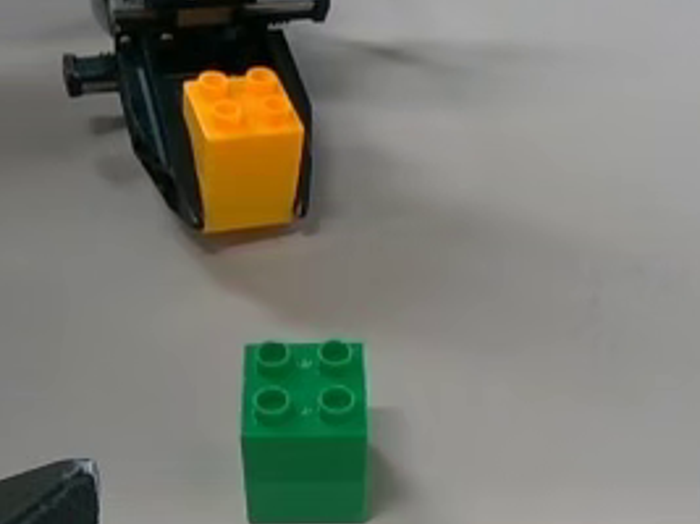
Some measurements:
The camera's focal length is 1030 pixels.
In reality, the green cube near (305, 430) is 1 in wide.
Of the yellow cube near (242, 116) and the green cube near (305, 430), the more remote from the camera is the yellow cube.
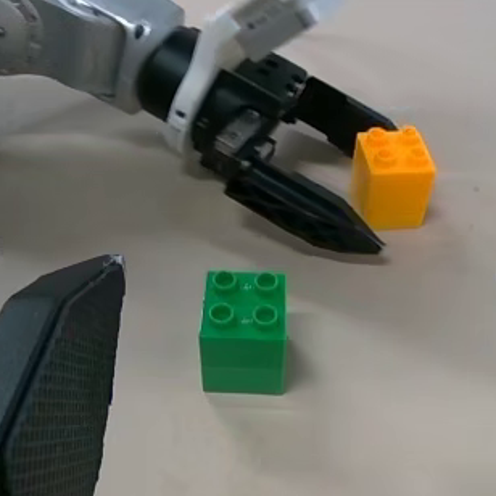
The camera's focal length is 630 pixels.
Of the green cube near (245, 301) and the yellow cube near (395, 169), the more remote from the camera is the yellow cube.
